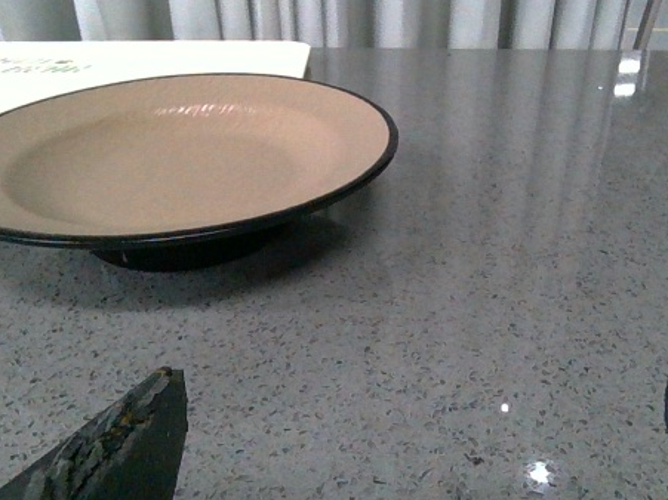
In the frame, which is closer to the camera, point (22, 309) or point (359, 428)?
point (359, 428)

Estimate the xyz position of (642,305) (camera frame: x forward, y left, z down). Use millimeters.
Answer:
(251, -135, 24)

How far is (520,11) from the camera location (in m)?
0.69

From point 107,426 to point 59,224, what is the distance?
184mm

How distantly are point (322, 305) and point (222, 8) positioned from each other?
555 millimetres

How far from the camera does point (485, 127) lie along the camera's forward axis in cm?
45.4

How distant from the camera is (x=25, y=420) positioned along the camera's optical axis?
0.676ft

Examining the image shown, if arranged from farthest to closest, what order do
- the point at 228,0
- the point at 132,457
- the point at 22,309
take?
the point at 228,0 > the point at 22,309 > the point at 132,457

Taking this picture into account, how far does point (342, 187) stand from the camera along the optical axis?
25.2cm

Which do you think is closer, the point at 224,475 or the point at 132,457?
the point at 132,457

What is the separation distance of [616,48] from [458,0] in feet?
0.65

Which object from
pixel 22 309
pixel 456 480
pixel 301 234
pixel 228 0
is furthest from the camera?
pixel 228 0

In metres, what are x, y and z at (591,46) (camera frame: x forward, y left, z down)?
(0.699, -0.313, -0.248)

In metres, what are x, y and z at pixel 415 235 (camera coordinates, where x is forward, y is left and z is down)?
(0.311, -0.043, -0.007)

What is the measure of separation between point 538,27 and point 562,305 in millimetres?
543

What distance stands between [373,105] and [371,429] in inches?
7.91

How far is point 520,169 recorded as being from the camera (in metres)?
0.39

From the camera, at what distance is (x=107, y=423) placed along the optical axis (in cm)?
8.2

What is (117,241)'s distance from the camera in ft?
0.72

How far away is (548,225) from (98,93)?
281 millimetres

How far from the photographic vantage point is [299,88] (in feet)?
1.24

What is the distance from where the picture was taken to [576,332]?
238 millimetres

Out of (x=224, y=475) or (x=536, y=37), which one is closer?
(x=224, y=475)
